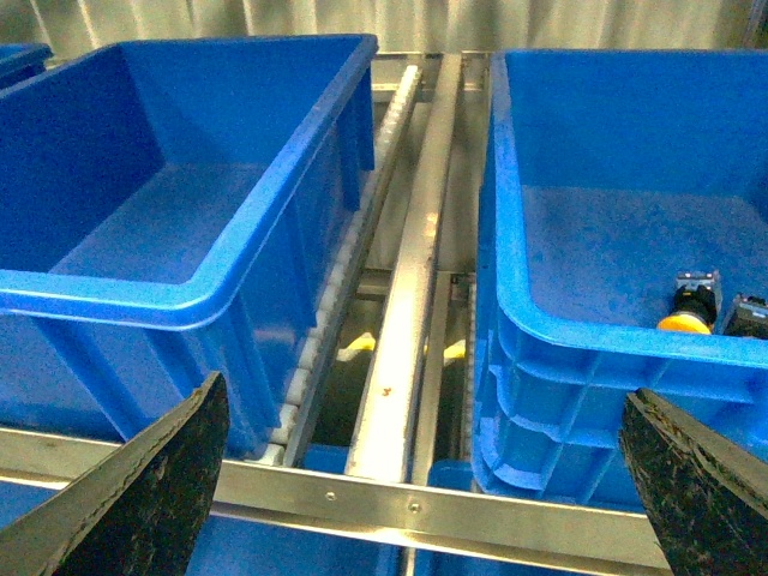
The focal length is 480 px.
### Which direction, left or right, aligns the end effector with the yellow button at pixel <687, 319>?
right

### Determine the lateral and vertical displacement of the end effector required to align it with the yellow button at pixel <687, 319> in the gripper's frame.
right 10 in, then down 6 in

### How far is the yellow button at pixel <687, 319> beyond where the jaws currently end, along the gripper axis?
10 in

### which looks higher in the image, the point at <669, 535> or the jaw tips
the jaw tips

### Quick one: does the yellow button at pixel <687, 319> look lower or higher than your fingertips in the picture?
higher

